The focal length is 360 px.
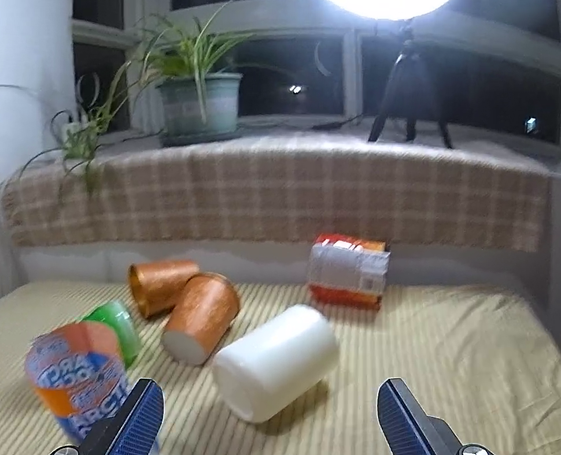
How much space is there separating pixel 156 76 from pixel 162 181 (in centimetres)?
19.2

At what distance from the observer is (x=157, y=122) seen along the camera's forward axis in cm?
115.8

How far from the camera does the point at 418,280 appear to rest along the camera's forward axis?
48.8 centimetres

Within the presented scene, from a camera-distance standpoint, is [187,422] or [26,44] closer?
[187,422]

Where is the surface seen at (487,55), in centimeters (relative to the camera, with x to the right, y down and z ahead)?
(72.8, -65.2, 100.8)

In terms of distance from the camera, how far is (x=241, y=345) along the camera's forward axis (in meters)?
0.269

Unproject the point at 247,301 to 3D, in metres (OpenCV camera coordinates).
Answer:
(-0.043, 0.097, 0.459)

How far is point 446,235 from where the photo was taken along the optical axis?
0.463m

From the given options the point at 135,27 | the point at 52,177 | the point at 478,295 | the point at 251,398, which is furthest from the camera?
the point at 135,27

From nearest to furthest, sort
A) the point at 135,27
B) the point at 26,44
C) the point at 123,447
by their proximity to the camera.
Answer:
the point at 123,447
the point at 26,44
the point at 135,27

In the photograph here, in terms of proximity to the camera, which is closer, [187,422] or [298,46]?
[187,422]

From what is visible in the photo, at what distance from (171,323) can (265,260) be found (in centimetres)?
20.5

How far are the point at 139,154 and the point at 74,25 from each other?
21.85 inches

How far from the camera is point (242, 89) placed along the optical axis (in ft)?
3.877

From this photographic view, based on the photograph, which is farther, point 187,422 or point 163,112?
point 163,112

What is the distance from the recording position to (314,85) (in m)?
1.143

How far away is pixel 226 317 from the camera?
365 millimetres

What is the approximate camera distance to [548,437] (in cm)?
20.4

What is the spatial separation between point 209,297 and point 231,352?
0.106 meters

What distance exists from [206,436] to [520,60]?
56.76 inches

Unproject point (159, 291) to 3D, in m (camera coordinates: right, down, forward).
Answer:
(-0.145, 0.074, 0.407)

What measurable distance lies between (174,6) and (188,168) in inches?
37.34

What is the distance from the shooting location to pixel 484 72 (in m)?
1.043
